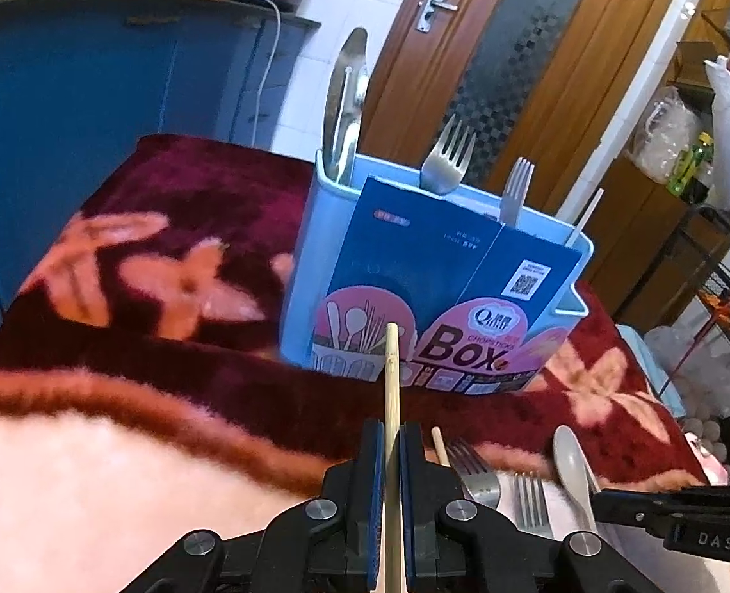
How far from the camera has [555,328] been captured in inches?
8.82

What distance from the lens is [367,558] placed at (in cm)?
6.6

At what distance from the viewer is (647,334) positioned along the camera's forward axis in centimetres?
57.3

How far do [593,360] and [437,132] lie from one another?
1209 millimetres

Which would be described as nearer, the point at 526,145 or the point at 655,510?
the point at 655,510

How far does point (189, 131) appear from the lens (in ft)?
2.84

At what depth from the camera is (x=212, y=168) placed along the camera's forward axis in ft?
1.23

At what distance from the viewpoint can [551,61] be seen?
1119mm

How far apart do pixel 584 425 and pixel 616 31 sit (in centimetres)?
149.2

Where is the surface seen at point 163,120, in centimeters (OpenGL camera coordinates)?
(-44.8, 39.5, -73.2)

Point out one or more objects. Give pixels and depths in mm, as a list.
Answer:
- wooden door (532, 19): 1049 mm
- wooden chopstick (392, 376): 137 mm
- light blue utensil box (308, 274): 193 mm
- spoon (343, 102): 189 mm
- printed card sleeve (429, 274): 185 mm

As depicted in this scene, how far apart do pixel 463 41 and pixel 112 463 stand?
57.84 inches

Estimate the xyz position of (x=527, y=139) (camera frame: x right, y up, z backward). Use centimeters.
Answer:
(59.3, 59.9, -130.6)

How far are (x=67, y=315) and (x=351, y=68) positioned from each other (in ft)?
0.74

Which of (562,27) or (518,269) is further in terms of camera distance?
(562,27)

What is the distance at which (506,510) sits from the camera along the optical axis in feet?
0.59

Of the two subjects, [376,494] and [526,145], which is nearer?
[376,494]

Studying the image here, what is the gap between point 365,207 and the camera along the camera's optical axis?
0.17 meters
